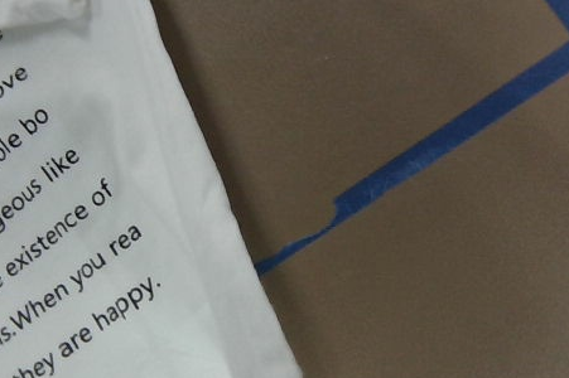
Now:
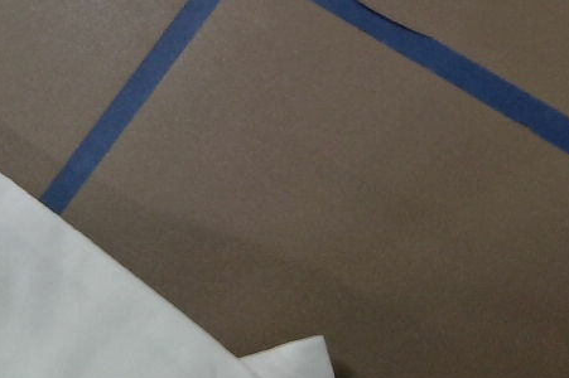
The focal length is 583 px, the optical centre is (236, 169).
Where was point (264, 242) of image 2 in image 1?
out of view
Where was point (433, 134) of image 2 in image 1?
out of view
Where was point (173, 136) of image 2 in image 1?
out of view
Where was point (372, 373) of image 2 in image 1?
out of view
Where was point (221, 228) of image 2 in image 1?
out of view
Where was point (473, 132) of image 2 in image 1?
out of view
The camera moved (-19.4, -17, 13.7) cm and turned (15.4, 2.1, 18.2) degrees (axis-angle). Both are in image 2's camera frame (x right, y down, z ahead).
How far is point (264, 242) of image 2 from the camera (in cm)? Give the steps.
Same point in image 1: out of view, so can't triangulate
Depth ≈ 18.6 cm
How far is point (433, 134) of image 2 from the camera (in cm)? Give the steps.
Same point in image 1: out of view, so can't triangulate
Depth ≈ 18.3 cm
